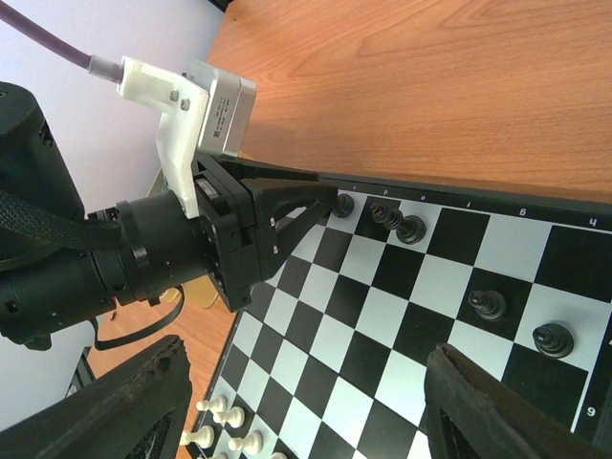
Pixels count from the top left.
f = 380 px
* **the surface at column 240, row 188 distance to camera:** 205 millimeters
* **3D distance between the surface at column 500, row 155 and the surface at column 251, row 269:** 173 millimeters
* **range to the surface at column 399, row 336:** 231 millimeters
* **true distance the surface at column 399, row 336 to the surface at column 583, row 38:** 212 millimeters
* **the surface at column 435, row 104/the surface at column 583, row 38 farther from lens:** the surface at column 435, row 104
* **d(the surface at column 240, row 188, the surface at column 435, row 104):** 175 millimeters
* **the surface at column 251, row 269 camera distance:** 216 millimeters
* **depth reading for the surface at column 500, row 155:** 238 millimeters
